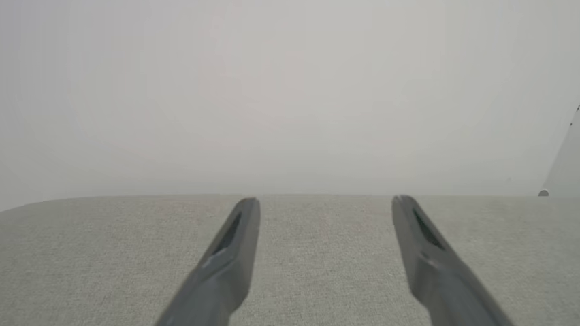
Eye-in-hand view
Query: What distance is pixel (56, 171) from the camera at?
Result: approximately 0.550m
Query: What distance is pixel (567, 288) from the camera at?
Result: approximately 0.287m
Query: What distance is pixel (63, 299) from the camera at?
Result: approximately 0.293m
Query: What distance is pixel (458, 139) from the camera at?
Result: approximately 0.627m
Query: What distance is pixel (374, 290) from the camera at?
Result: approximately 0.290m
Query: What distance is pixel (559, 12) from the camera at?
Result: approximately 0.529m
